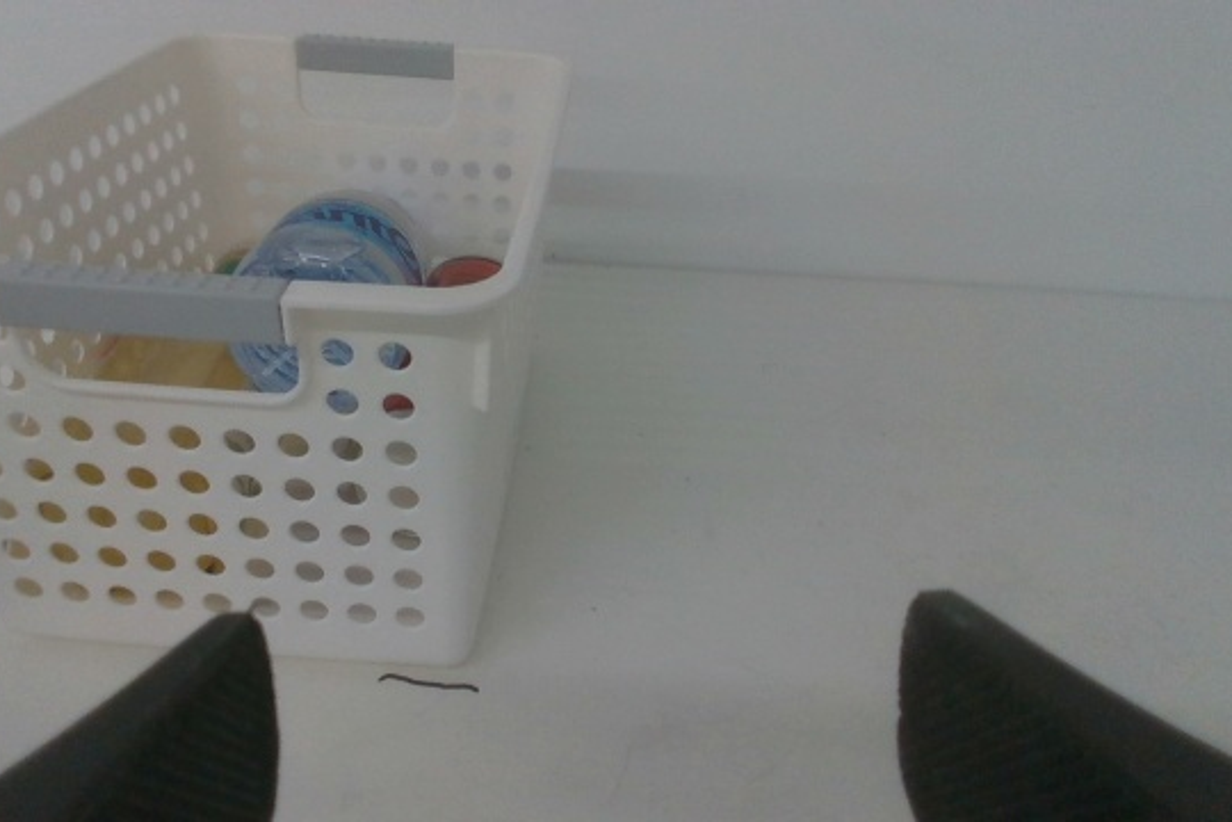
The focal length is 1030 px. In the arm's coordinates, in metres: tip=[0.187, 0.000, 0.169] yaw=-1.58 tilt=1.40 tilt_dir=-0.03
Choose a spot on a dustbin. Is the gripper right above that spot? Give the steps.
Dustbin: at (215, 514)
Where the gripper would land: below the image
Error right in the image ≈ -0.093 m
Error up in the image ≈ 0.151 m
Image right, in the arm's axes = (cos(yaw), sin(yaw)) = (cos(-1.58), sin(-1.58)) = (-0.009, -1.000)
Image up, in the arm's axes = (-sin(yaw), cos(yaw)) = (1.000, -0.009)
Move = error right × image right + error up × image up = -0.093 × (-0.009, -1.000) + 0.151 × (1.000, -0.009) = (0.152, 0.092) m
New position = tip + move = (0.187, 0.000) + (0.152, 0.092) = (0.339, 0.092) m
Distance to move = √(0.152² + 0.092²) = 0.178 m
Lined up (within 0.02 m)? 0.178 ≥ 0.02, so no
